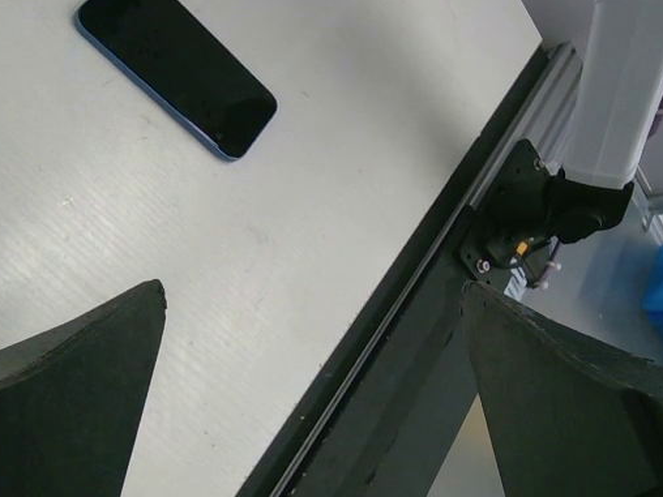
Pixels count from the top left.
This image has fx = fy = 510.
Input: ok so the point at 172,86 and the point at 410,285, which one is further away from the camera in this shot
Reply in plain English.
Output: The point at 410,285 is further away.
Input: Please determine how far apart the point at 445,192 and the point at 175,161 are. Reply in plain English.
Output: Just about 0.293 m.
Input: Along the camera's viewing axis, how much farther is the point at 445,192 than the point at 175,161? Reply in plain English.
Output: by 0.179 m
